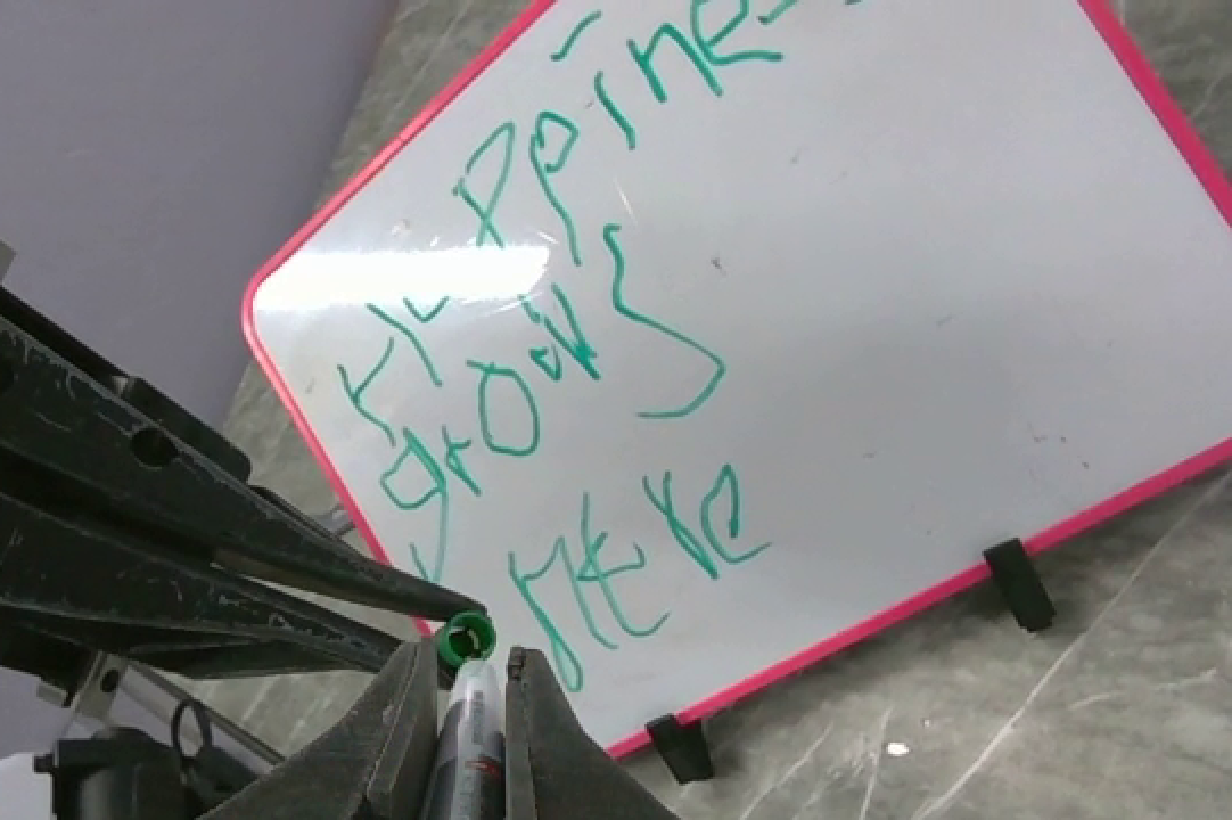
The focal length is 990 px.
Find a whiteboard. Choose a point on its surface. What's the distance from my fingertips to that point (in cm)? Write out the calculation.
Where the fingertips would meet: pixel (473, 667), depth: about 14.9 cm
Whiteboard: pixel (793, 297), depth: about 36.7 cm
Ahead = object depth - fingertip depth = 36.7 - 14.9 = 21.8 cm
Right of the fingertips: about 11.1 cm
Down from the fingertips: about -11.0 cm
Straight-line distance = sqrt(ahead^2 + right^2 + down^2) = sqrt(21.8^2 + 11.1^2 + (-11.0)^2) = 26.8 cm
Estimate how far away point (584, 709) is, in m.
0.438
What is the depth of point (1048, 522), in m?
0.345
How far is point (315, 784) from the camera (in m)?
0.091
